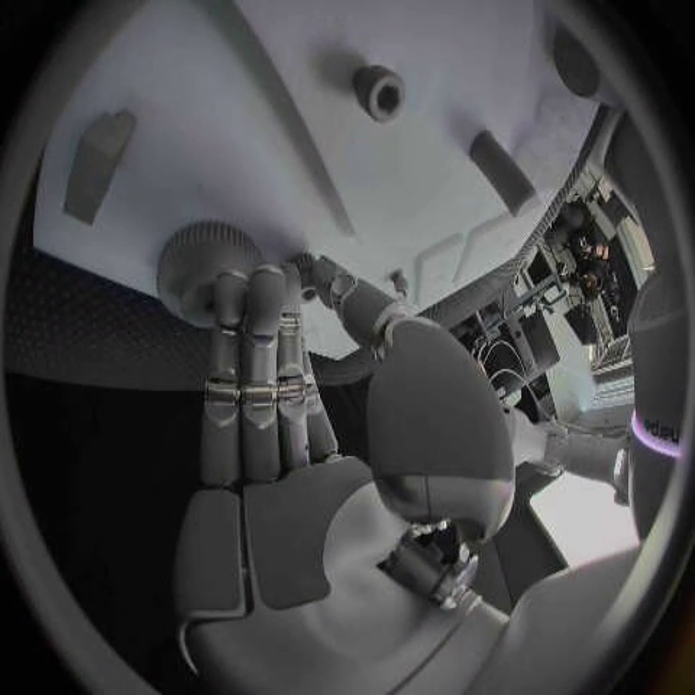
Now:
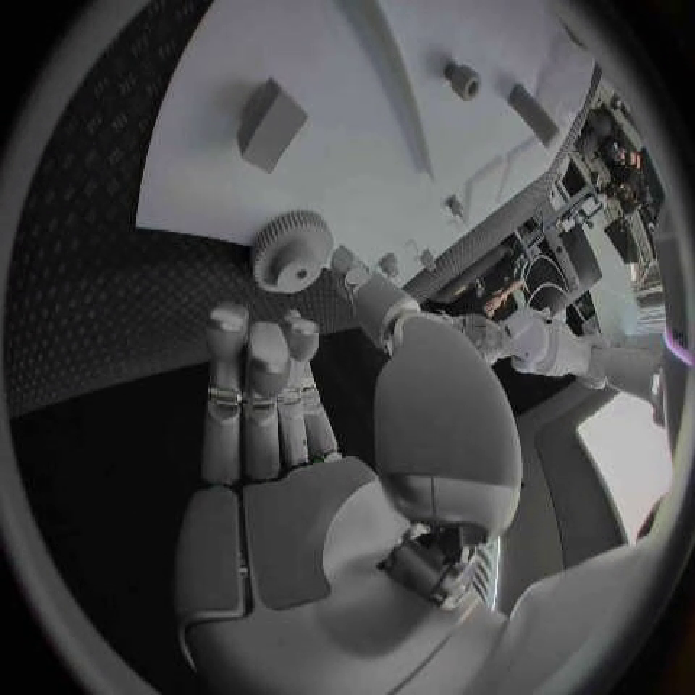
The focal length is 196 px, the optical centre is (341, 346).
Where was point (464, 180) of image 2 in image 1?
[412, 254]
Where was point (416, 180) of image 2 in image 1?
[345, 243]
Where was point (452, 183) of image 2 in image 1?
[397, 254]
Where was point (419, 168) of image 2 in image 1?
[348, 230]
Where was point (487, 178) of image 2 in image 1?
[440, 256]
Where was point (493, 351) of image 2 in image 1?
hidden
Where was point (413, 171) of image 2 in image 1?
[340, 232]
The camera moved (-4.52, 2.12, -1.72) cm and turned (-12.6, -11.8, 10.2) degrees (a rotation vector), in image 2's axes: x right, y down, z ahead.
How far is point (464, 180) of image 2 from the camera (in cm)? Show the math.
Match in image 1: (412, 254)
Lens distortion: too large to triangulate
Depth ≈ 15.1 cm
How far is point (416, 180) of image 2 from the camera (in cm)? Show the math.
Match in image 1: (345, 243)
Lens distortion: too large to triangulate
Depth ≈ 13.1 cm
